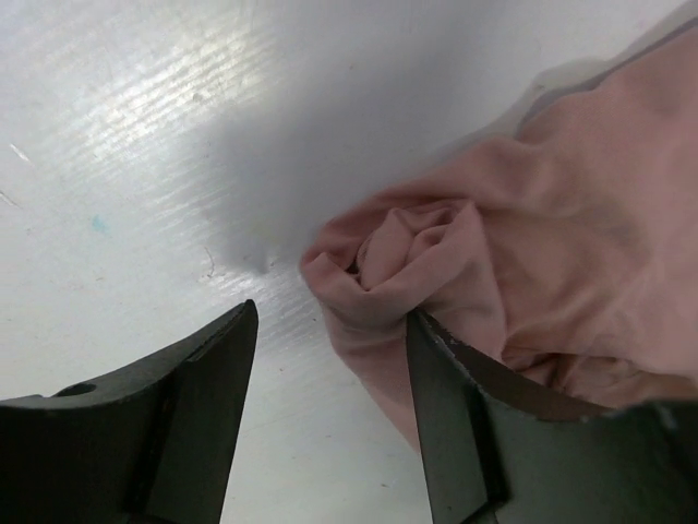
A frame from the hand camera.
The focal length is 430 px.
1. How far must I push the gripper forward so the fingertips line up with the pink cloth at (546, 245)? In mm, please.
25
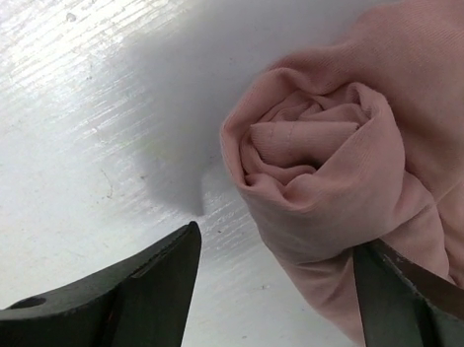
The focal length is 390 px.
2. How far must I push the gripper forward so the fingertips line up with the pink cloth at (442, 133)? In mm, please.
20
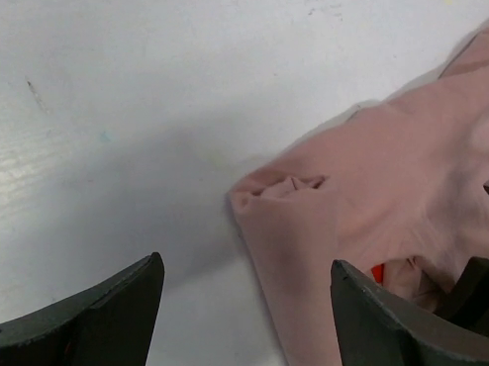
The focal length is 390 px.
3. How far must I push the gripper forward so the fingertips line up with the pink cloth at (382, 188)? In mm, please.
98
